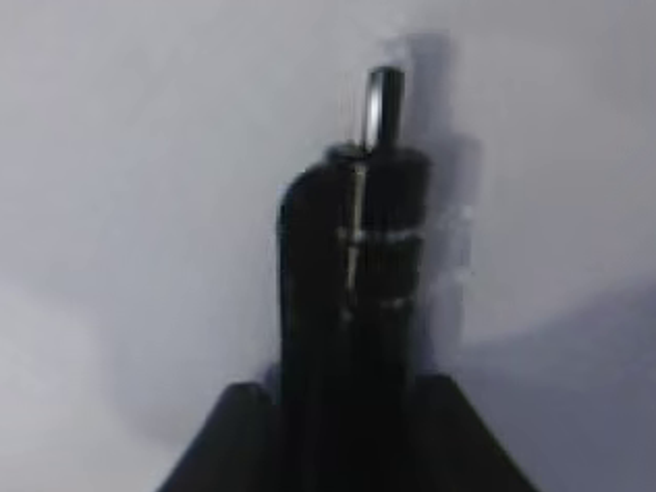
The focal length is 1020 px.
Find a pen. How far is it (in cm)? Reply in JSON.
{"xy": [349, 216], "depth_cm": 10.6}
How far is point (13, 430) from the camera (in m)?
0.13
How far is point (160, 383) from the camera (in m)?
0.12
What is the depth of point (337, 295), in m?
0.11
